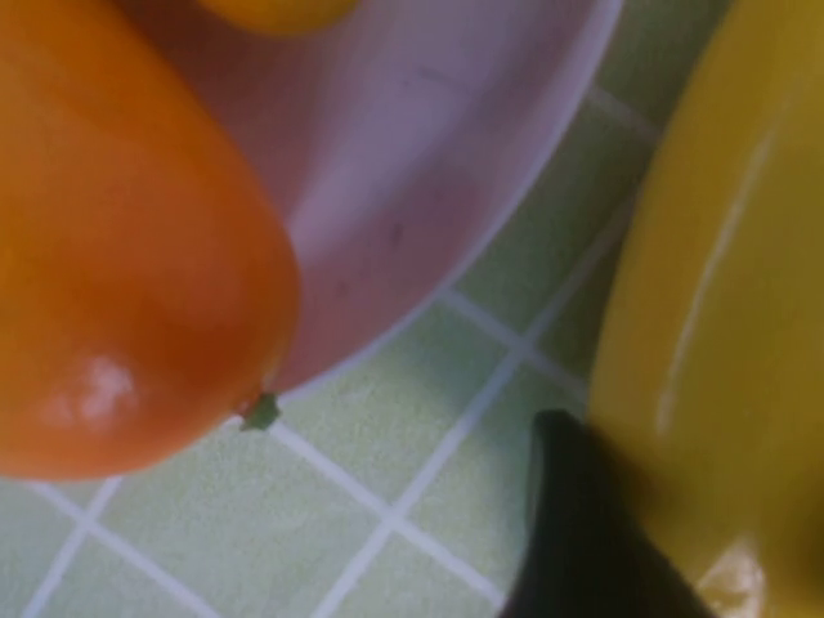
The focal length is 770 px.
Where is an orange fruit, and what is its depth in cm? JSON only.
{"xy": [117, 258], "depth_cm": 9.4}
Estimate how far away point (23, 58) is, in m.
0.088
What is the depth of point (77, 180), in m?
0.091
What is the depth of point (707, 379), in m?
0.104
